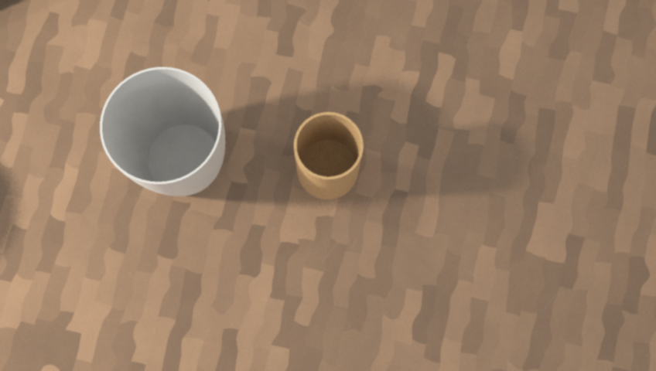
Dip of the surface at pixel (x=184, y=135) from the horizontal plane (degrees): 0
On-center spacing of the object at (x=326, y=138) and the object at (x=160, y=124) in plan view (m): 0.098
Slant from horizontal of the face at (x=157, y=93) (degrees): 85
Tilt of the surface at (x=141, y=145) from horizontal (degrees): 79
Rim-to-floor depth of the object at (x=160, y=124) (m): 0.088
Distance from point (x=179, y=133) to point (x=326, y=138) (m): 0.102
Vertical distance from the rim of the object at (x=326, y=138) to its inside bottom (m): 0.062
